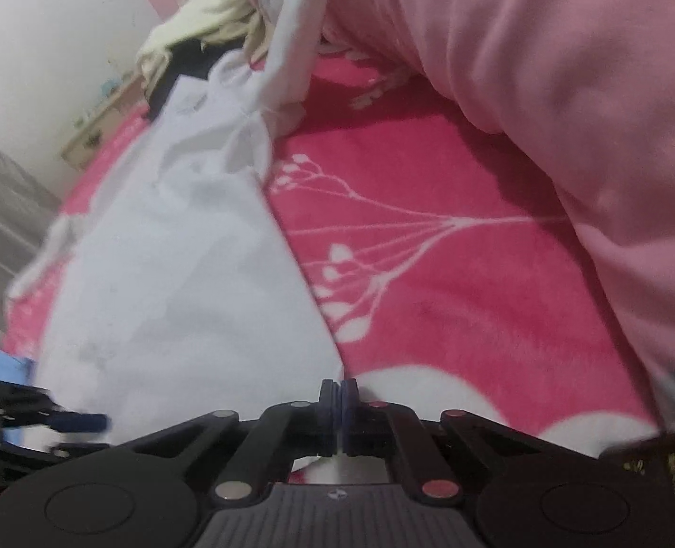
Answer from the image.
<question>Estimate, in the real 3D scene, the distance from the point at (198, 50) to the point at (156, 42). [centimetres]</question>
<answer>15.1 cm or so.</answer>
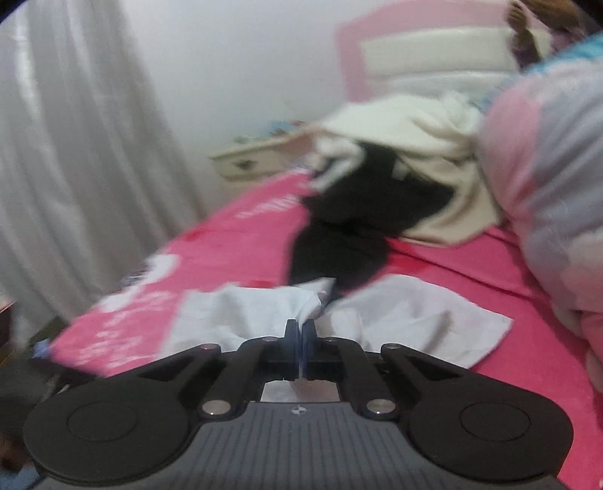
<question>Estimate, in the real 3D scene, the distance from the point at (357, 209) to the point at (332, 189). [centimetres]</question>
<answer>6.5 cm or so.</answer>
